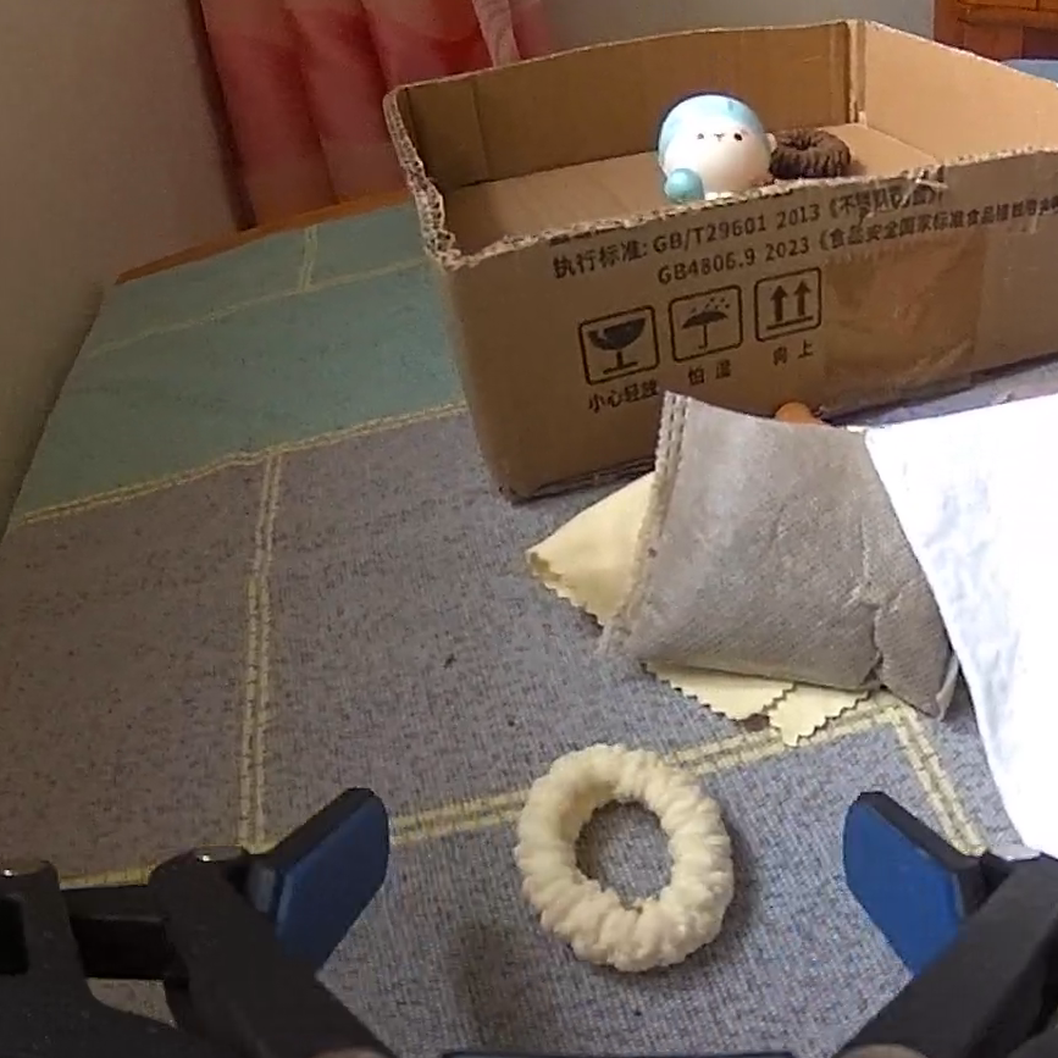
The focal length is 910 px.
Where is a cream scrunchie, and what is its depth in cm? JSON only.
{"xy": [642, 935], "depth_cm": 15.3}
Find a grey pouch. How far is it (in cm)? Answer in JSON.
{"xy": [779, 566], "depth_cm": 19.3}
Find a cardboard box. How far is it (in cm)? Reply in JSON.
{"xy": [1008, 219], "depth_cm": 23.1}
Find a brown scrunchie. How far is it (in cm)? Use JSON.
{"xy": [806, 153], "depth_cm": 36.1}
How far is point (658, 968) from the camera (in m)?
0.158
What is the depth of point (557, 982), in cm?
15.8
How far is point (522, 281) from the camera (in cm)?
20.4
